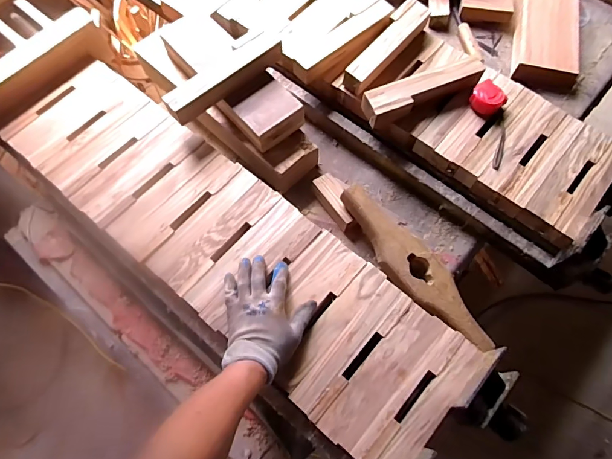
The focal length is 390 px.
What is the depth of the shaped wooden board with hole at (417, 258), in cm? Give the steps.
Edge pixels: (342, 194), (492, 350)
Physical size ≈ 40.5 cm
Size in the image = √((492 − 342)² + (350 − 194)²) = 216 px
Distance from the camera = focal length × physical size / size in the image = 390 × 40.5 / 216 = 73.1 cm
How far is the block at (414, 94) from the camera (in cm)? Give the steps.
Edge pixels: (364, 114), (480, 60)
Physical size ≈ 25.9 cm
Size in the image = √((480 − 364)² + (114 − 60)²) = 128 px
Distance from the camera = focal length × physical size / size in the image = 390 × 25.9 / 128 = 78.9 cm
